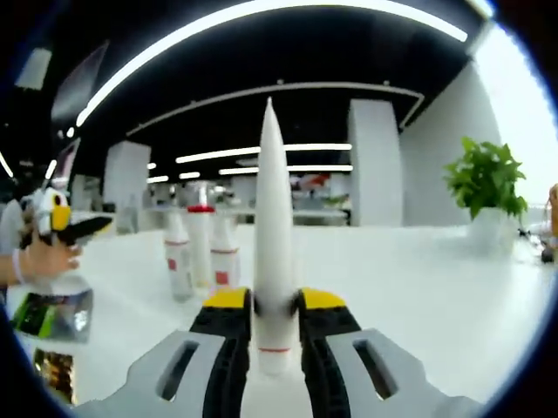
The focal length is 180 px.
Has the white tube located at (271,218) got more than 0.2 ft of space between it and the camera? yes
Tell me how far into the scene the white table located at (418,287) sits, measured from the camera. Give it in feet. about 0.7 ft
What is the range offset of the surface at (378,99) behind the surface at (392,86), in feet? about 1.6 ft
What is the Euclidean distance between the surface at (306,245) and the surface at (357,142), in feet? about 8.1 ft
